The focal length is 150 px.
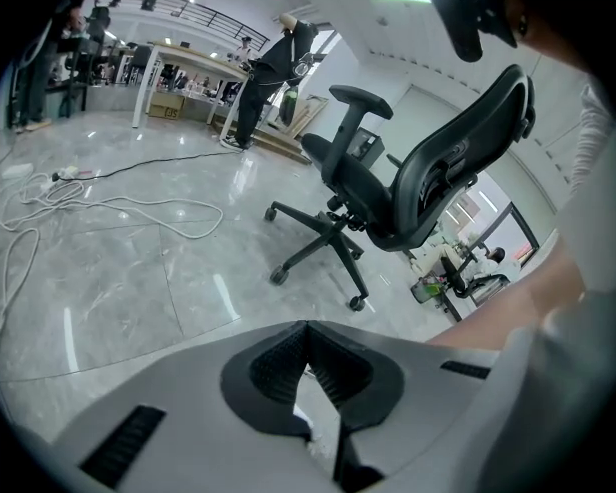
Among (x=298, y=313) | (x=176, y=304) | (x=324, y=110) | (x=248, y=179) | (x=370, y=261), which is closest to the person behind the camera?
(x=176, y=304)

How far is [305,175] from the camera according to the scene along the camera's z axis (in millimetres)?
2069

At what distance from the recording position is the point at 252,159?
1.385 meters

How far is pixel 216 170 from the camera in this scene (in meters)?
0.855

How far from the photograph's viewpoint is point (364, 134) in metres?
1.895

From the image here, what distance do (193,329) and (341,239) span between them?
26.69 inches

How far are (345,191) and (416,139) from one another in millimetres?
2846

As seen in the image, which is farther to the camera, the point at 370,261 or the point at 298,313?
the point at 370,261

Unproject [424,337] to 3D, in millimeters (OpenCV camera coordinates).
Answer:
(882, 683, 874)

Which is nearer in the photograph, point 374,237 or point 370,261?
point 374,237

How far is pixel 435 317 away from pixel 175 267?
2.135m

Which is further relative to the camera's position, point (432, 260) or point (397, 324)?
point (432, 260)

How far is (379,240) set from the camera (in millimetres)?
492

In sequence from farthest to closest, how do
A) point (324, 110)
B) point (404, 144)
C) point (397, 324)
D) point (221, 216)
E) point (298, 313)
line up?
1. point (324, 110)
2. point (404, 144)
3. point (397, 324)
4. point (221, 216)
5. point (298, 313)

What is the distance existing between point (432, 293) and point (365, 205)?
140.1cm

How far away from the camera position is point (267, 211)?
78.1 cm

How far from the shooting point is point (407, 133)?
2.027 m

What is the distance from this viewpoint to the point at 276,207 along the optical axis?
77.7 centimetres

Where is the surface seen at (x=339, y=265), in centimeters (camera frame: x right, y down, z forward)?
(18.5, 11.2, 87.4)

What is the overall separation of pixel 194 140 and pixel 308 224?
4.474 feet

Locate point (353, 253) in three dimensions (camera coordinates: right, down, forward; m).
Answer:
(0.312, 0.048, 1.013)

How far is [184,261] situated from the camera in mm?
379

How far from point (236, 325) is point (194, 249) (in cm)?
28.1
